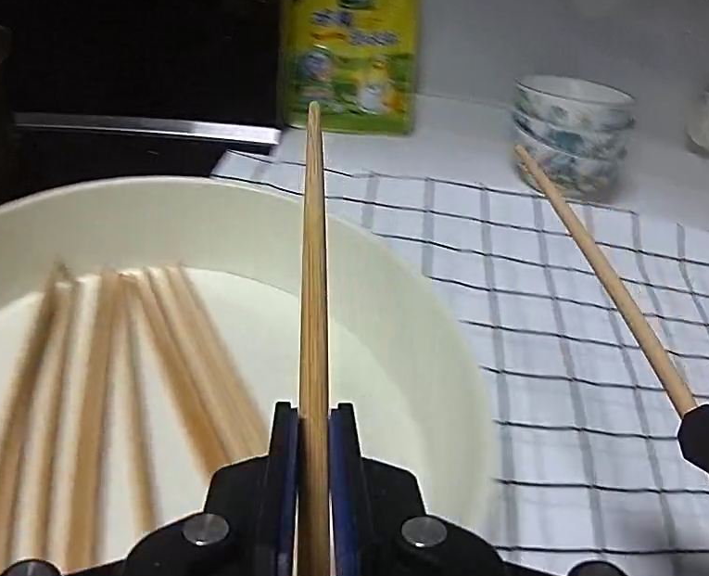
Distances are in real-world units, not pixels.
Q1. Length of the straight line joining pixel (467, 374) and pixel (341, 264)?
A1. About 0.104 metres, straight-line.

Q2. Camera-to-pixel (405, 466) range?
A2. Pixel (405, 466) sits about 0.250 metres away.

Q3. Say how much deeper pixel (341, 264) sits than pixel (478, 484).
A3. It's 0.119 metres deeper.

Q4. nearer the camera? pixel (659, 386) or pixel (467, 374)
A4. Pixel (467, 374), by the look of it.

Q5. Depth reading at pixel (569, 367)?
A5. Close to 0.343 metres.

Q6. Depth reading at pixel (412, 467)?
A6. Around 0.249 metres.

